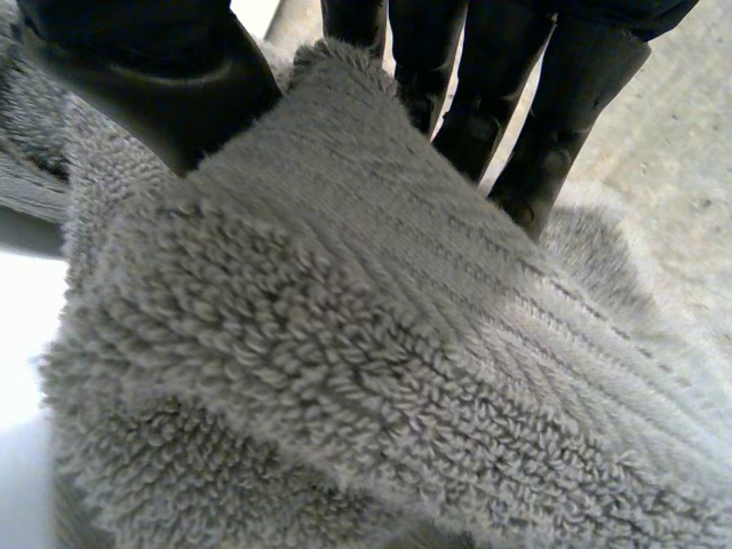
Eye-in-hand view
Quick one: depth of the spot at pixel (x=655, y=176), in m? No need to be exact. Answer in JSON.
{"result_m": 0.47}
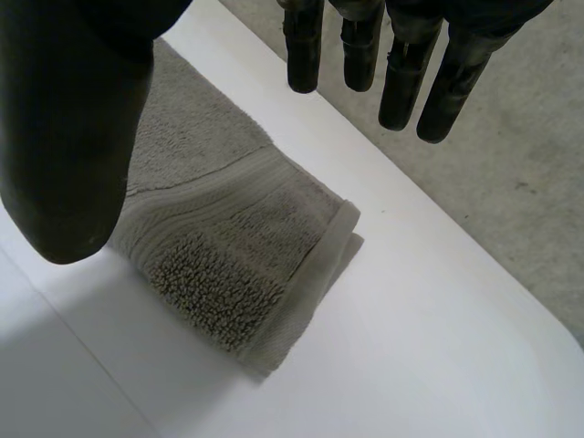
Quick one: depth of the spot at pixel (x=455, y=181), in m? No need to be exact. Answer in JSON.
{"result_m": 0.57}
